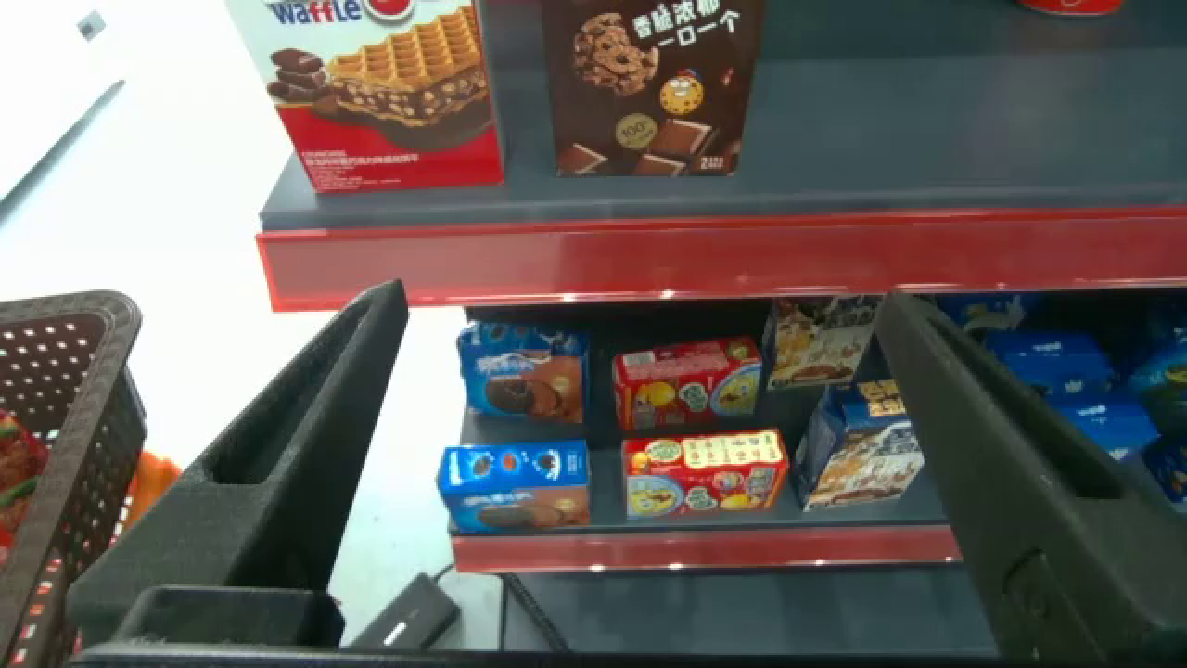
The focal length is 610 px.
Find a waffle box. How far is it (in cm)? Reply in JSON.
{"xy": [381, 84], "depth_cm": 26.4}
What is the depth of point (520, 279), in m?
0.314
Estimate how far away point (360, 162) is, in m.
0.292
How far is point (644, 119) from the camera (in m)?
0.282
